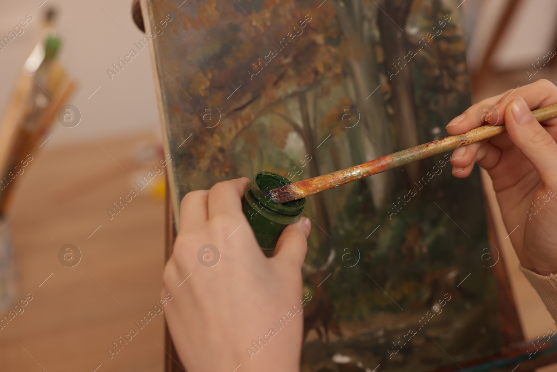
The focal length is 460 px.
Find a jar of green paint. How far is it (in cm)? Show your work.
Position in the image: (268, 210)
Edges: (265, 172), (272, 255)
Apparent span = √((272 - 265)² + (255 - 172)²) = 83 px
True span ≈ 5.2 cm
Distance from the camera = focal length × true span / apparent span = 460 × 5.2 / 83 = 28.8 cm
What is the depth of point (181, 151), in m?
0.34
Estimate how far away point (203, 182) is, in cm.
34.4
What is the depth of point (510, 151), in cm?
38.7
